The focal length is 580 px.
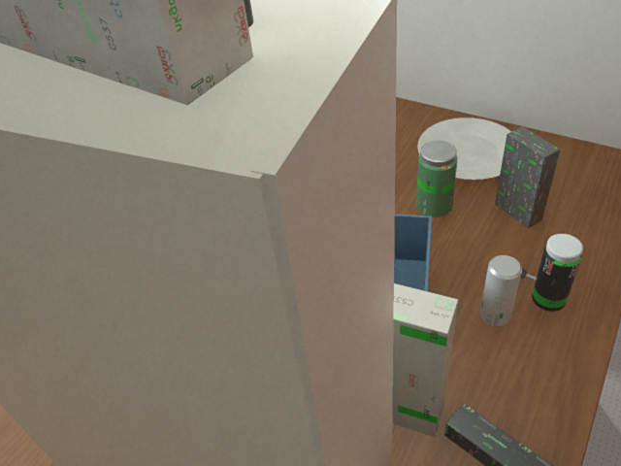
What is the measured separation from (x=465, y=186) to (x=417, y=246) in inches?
10.08

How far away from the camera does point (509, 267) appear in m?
0.934

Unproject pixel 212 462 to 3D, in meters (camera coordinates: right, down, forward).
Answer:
(-0.088, 0.207, 0.531)

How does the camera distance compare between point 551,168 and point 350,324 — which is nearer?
point 350,324

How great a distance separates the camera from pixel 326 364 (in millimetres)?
392

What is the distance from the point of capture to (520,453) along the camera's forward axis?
81.4 centimetres

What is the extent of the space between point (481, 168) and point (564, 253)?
0.428 metres

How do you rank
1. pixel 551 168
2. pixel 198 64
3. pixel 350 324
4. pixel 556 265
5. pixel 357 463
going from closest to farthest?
1. pixel 198 64
2. pixel 350 324
3. pixel 357 463
4. pixel 556 265
5. pixel 551 168

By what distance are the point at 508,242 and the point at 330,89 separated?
94.7cm

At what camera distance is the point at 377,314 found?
1.728ft

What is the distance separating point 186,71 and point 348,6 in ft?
0.425

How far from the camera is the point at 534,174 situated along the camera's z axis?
1.090 m

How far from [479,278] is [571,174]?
38.5 centimetres

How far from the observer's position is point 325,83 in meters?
0.299

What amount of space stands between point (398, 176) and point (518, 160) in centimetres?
29.7

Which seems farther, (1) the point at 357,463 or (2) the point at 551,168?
(2) the point at 551,168

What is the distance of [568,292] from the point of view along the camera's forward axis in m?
0.990

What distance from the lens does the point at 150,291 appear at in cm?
35.3

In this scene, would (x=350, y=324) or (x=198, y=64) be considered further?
(x=350, y=324)

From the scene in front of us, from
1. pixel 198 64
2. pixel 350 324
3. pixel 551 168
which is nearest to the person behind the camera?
pixel 198 64

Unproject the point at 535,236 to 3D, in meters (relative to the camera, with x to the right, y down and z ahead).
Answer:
(0.452, 0.007, 1.158)

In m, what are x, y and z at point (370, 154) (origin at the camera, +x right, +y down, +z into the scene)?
(0.040, -0.052, 0.390)

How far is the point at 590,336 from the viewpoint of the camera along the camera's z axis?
3.222 ft
